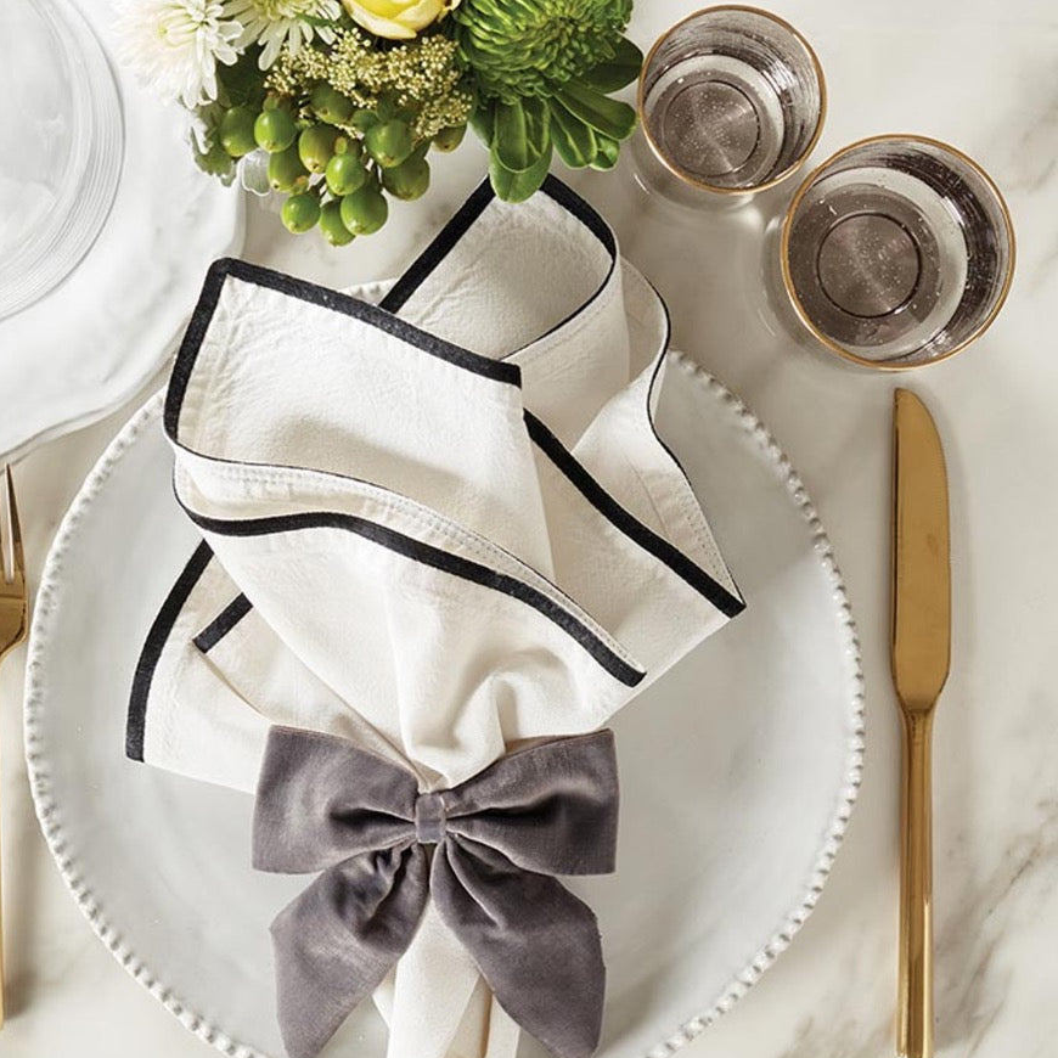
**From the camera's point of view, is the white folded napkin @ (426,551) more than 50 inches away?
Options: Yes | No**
No

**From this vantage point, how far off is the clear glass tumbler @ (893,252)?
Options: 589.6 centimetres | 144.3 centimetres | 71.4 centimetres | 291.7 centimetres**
71.4 centimetres

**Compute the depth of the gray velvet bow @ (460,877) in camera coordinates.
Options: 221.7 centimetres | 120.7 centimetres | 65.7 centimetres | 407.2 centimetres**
65.7 centimetres

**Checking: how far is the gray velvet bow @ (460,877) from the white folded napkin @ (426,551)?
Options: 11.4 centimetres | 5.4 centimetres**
11.4 centimetres

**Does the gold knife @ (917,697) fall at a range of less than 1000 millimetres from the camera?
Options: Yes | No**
Yes

